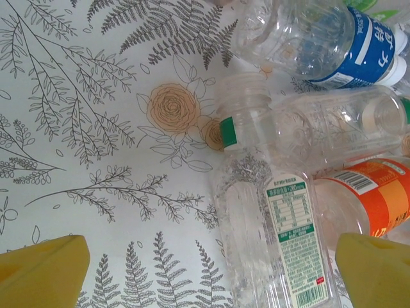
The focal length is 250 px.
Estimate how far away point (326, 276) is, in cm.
14.8
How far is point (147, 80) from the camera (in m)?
0.187
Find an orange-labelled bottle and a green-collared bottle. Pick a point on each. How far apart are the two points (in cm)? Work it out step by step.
Orange-labelled bottle: at (371, 199), depth ≈ 17.1 cm
Green-collared bottle: at (282, 243), depth ≈ 14.1 cm
Offset across the image ≈ 7.4 cm
Depth offset = 17.1 − 14.1 = 3.0 cm
Distance = √(offset across the image² + depth offset²) = √(7.4² + 3.0²) = 8.0 cm
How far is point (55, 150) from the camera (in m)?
0.158
